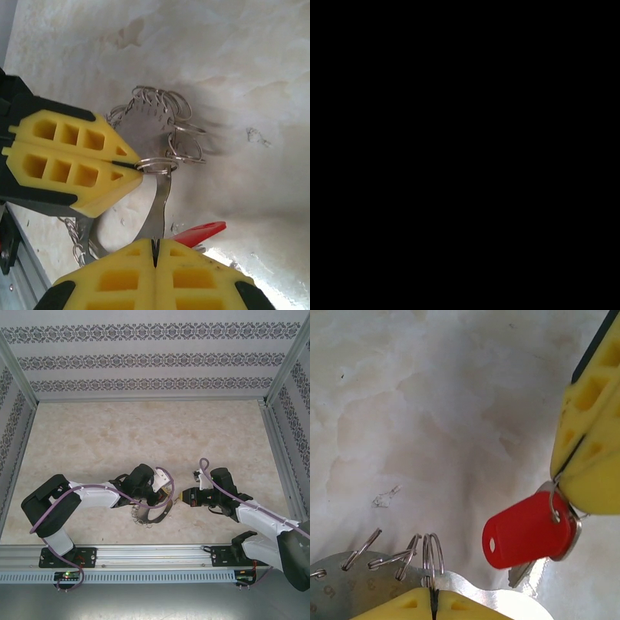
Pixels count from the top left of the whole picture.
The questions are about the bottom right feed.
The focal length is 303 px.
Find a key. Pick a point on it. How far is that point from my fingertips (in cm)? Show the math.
Where the fingertips would meet: at (434, 606), depth ≈ 9.4 cm
Key: at (526, 536), depth ≈ 10.6 cm
Forward = object depth − fingertip depth = 10.6 − 9.4 = 1.2 cm
Right of the fingertips ≈ 3.2 cm
Down from the fingertips ≈ -2.0 cm
Straight-line distance = √(forward² + right² + down²) = √(1.2² + 3.2² + (-2.0)²) = 4.0 cm
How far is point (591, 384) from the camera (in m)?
0.09
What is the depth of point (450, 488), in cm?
15.2
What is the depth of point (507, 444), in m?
0.17
